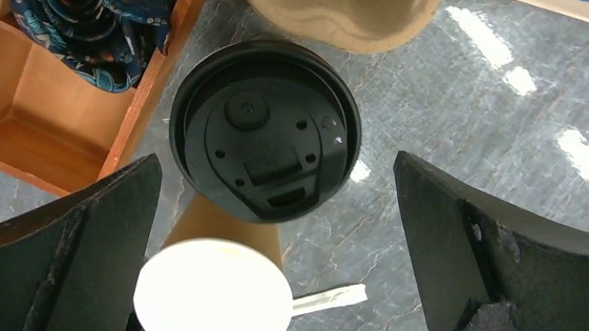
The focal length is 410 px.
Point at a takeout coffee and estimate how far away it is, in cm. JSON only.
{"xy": [266, 130], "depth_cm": 17.6}
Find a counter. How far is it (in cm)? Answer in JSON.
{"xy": [527, 101], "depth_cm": 27.9}
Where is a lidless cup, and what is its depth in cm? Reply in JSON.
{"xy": [214, 298], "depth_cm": 22.4}
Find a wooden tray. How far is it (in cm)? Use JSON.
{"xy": [2, 144], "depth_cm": 26.0}
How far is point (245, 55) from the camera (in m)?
0.17
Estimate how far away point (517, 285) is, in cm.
7.3
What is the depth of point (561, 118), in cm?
28.3
